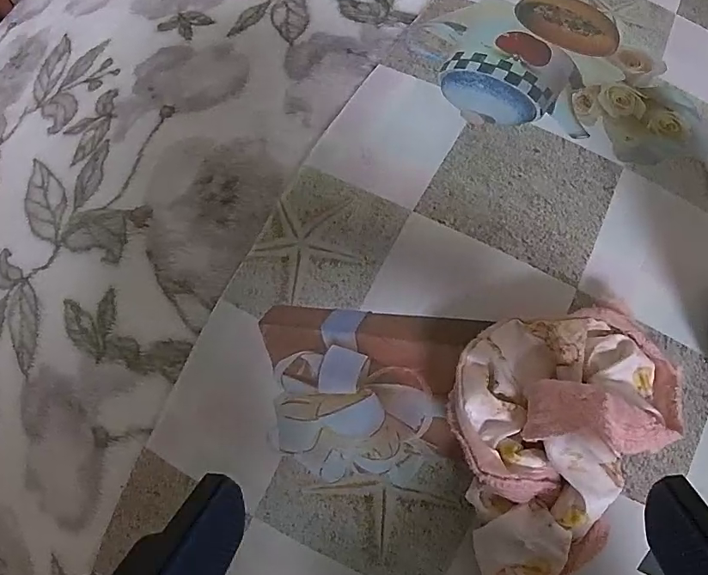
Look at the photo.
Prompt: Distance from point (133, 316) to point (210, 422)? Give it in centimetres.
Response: approx. 5.4 centimetres

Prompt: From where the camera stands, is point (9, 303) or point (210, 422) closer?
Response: point (210, 422)

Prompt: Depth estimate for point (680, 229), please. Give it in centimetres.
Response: approx. 18.1 centimetres

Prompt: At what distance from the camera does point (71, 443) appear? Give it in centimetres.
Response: approx. 18.3 centimetres

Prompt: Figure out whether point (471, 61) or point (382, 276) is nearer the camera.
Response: point (382, 276)

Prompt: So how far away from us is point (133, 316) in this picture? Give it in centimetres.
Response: approx. 19.7 centimetres

